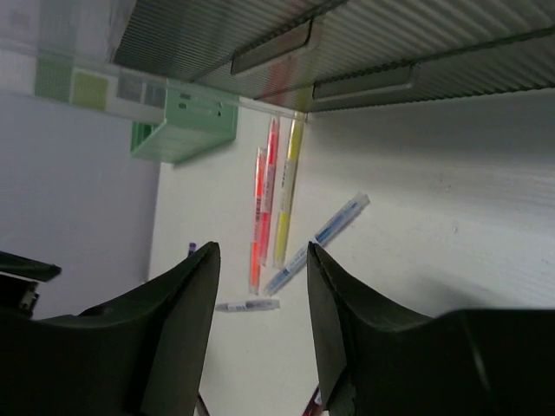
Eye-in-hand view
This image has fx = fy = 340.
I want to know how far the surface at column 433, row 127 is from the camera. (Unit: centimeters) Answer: 18.9
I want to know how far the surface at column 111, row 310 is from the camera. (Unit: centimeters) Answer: 7.5
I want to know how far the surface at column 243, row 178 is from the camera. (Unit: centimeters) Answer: 40.8
